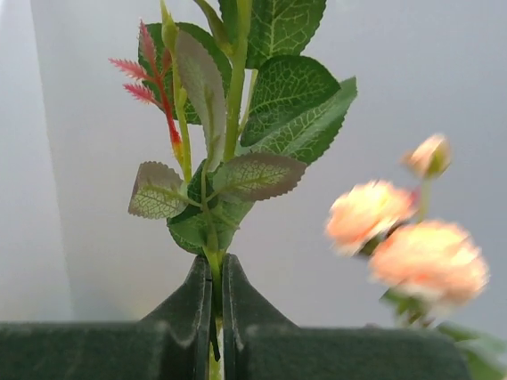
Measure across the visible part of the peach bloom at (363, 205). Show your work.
True size ≈ 4.4 cm
Opposite edges: (353, 189), (381, 233)
Size in pixels = √((381 - 353)² + (233 - 189)²) = 52 px
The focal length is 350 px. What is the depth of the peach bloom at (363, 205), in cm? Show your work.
Depth = focal length × true size / size in pixels = 350 × 4.4 / 52 = 29.6 cm
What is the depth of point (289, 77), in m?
0.111
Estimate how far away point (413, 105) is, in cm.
51.1
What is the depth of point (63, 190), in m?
0.880
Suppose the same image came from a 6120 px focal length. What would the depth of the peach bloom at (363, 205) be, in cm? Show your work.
Depth = focal length × true size / size in pixels = 6120 × 4.4 / 52 = 517.8 cm
